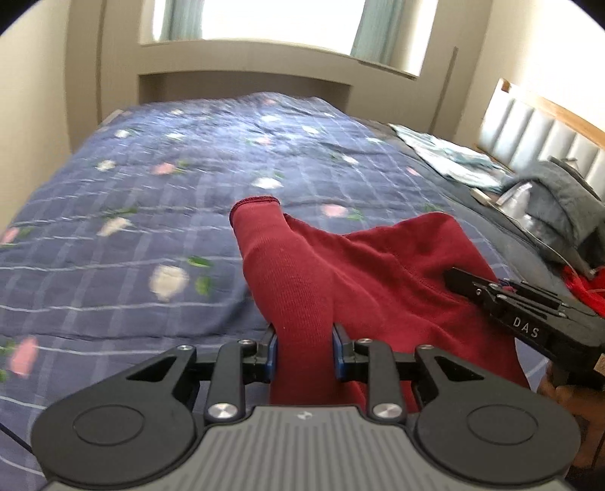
### i need the depth for point (309, 385)
I need it in mm. Number only.
126

### Is point (220, 155) nearer the camera than the blue floral bedspread seen at (151, 181) is? Reply YES or NO.
NO

### How far is point (188, 67) from me, looking through this camera? I need it in mm. Number only.
1271

